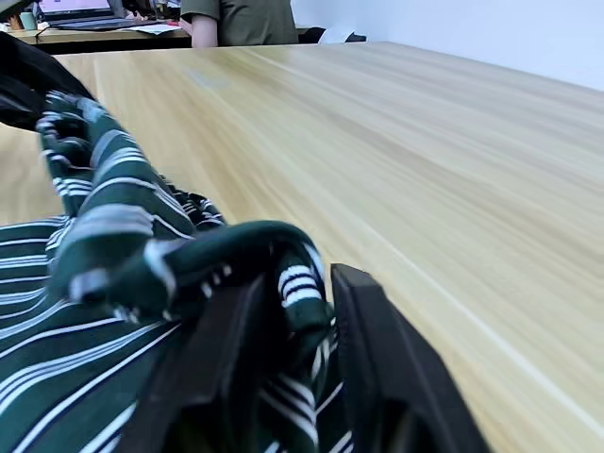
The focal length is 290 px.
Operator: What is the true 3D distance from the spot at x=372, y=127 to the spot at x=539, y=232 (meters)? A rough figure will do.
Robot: 0.24 m
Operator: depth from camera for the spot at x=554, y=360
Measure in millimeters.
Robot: 143 mm
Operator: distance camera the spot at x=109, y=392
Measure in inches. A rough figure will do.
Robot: 4 in
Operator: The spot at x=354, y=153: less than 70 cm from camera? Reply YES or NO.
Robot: YES
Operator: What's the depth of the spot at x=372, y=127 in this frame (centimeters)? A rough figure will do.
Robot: 38 cm
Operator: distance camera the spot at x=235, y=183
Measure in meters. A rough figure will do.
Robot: 0.26 m
